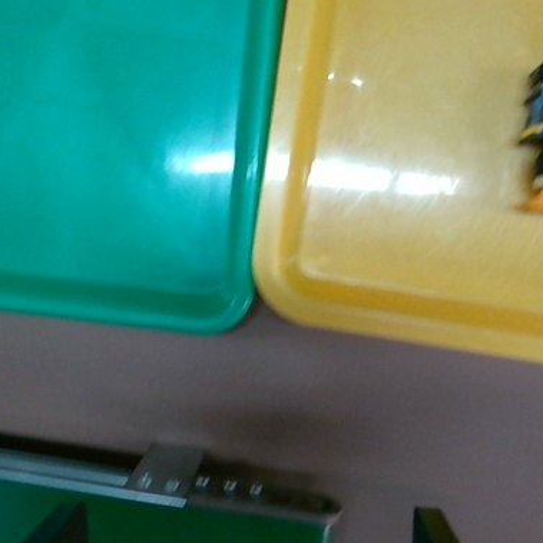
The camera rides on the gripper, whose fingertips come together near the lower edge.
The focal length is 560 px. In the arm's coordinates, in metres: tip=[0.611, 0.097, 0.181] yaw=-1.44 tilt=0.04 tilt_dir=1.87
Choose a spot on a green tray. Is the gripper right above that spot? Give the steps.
Green tray: pixel (47, 148)
Where the gripper would land: (283, 378)
Error right in the image ≈ -0.138 m
Error up in the image ≈ 0.142 m
Image right, in the arm's axes = (cos(yaw), sin(yaw)) = (cos(-1.44), sin(-1.44)) = (0.130, -0.991)
Image up, in the arm's axes = (-sin(yaw), cos(yaw)) = (0.991, 0.130)
Move = error right × image right + error up × image up = -0.138 × (0.130, -0.991) + 0.142 × (0.991, 0.130) = (0.123, 0.155) m
Target = tip + move = (0.611, 0.097) + (0.123, 0.155) = (0.734, 0.252) m
Length of the move = √(0.123² + 0.155²) = 0.198 m
Lined up (within 0.02 m)? 0.198 ≥ 0.02, so no
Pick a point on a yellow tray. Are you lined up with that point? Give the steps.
Yellow tray: pixel (394, 231)
Where the gripper would land: (283, 378)
Error right in the image ≈ 0.068 m
Error up in the image ≈ 0.090 m
Image right, in the arm's axes = (cos(yaw), sin(yaw)) = (cos(-1.44), sin(-1.44)) = (0.130, -0.991)
Image up, in the arm's axes = (-sin(yaw), cos(yaw)) = (0.991, 0.130)
Move = error right × image right + error up × image up = 0.068 × (0.130, -0.991) + 0.090 × (0.991, 0.130) = (0.098, -0.056) m
Target = tip + move = (0.611, 0.097) + (0.098, -0.056) = (0.709, 0.041) m
Length of the move = √(0.098² + (-0.056)²) = 0.113 m
Lined up (within 0.02 m)? 0.113 ≥ 0.02, so no
